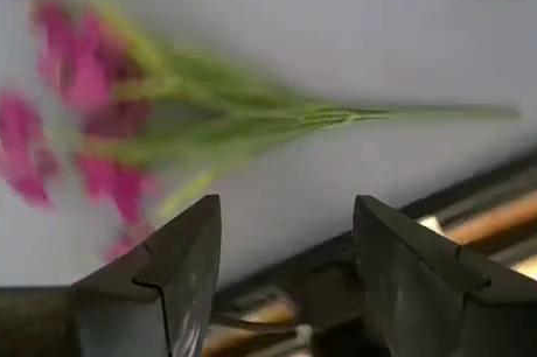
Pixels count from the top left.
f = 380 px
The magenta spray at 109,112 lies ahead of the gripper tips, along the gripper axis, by 119 mm.
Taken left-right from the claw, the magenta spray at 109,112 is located 96 mm to the left.
